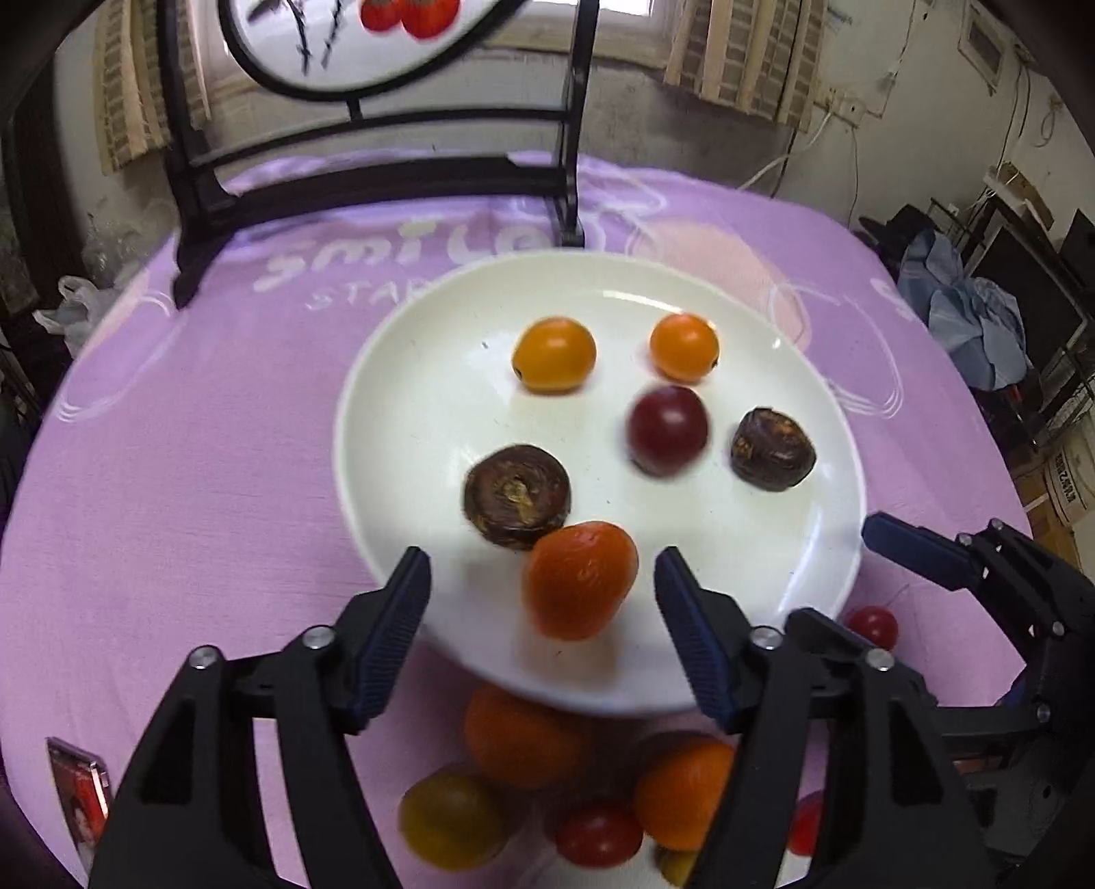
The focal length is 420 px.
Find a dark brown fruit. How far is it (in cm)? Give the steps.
Pixel: (514, 492)
Endpoints: (475, 526), (561, 465)
Size in pixels = √((561 - 475)² + (526 - 465)²) = 105 px
Real size ≈ 4.0 cm
Depth = focal length · real size / size in pixels = 420 · 4.0 / 105 = 16.0 cm
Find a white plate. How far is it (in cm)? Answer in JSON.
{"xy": [431, 393], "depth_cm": 20.3}
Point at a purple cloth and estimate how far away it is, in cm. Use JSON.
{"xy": [214, 409], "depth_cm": 19.2}
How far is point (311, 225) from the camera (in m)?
0.30
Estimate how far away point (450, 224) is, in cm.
30.3
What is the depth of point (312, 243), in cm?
28.2
